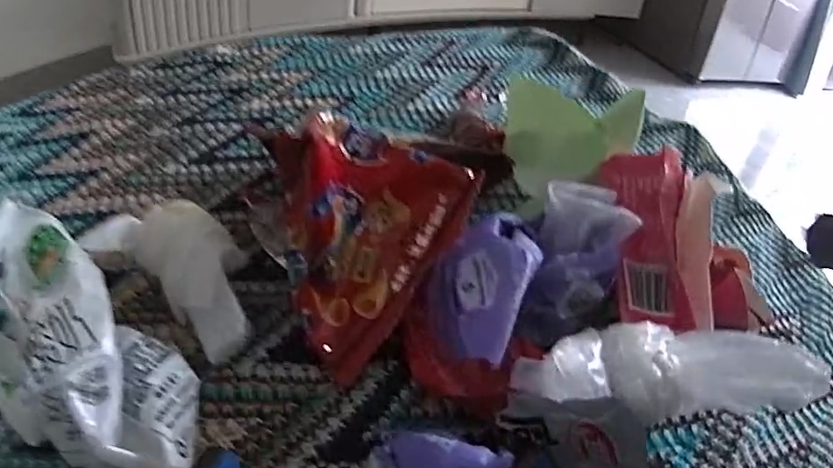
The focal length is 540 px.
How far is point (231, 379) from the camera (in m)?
0.173
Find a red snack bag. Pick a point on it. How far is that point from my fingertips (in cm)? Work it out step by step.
Where the fingertips would meet: pixel (385, 451), depth ≈ 13.1 cm
Red snack bag: pixel (376, 209), depth ≈ 18.8 cm
Ahead = object depth - fingertip depth = 18.8 - 13.1 = 5.7 cm
Right of the fingertips ≈ -0.3 cm
Down from the fingertips ≈ -7.0 cm
Distance = sqrt(ahead^2 + right^2 + down^2) = sqrt(5.7^2 + (-0.3)^2 + (-7.0)^2) = 9.0 cm
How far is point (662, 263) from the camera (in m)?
0.176
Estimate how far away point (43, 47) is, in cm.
116.4
